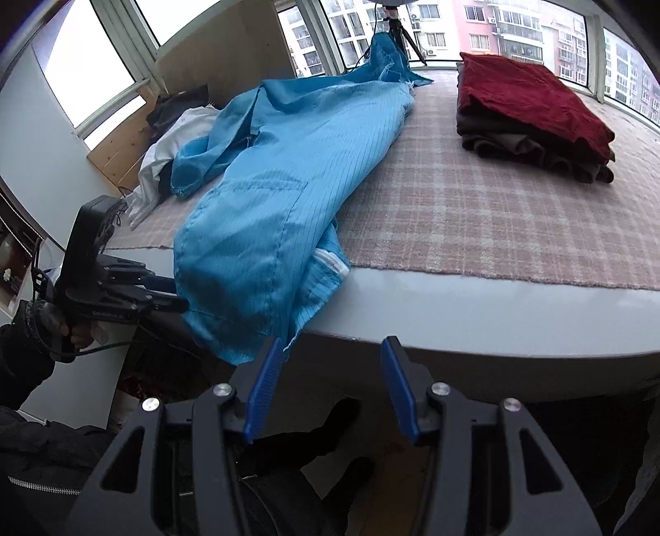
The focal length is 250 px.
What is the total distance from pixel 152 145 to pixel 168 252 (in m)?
0.356

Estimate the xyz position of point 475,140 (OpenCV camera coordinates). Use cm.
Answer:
(18.6, -17.1, 25.2)

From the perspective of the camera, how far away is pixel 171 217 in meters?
0.425

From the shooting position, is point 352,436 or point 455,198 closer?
point 455,198

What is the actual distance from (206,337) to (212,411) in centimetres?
19.8

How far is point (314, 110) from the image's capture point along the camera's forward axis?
429mm

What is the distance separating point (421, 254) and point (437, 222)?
4.1 centimetres

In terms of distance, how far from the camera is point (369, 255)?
228 millimetres

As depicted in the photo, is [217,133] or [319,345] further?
[217,133]

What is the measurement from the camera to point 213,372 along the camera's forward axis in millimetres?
1047

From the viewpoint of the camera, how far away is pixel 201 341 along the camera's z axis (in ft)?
0.793

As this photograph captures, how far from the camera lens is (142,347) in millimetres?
850

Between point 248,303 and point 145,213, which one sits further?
point 145,213

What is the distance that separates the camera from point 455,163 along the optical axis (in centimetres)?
26.2

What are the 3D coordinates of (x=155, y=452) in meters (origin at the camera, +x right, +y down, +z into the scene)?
(-0.047, 0.048, 0.044)

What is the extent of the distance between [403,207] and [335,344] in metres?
0.150

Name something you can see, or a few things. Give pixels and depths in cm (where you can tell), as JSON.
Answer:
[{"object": "tripod", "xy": [395, 29]}, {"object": "garment", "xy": [280, 198], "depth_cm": 23.1}, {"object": "plaid cover", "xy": [495, 222], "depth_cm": 20.2}]

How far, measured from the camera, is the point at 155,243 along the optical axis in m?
0.393
